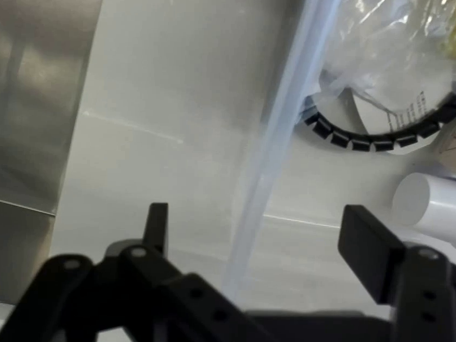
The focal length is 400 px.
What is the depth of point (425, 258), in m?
0.116
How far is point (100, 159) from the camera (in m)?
0.273
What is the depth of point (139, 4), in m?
0.226
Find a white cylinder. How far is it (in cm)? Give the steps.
Position in the image: (453, 209)
Opposite edges: (443, 240), (454, 179)
Size in the image = √((454 - 443)² + (240 - 179)²) = 62 px
True size ≈ 3.9 cm
Distance = focal length × true size / size in the image = 400 × 3.9 / 62 = 25.2 cm
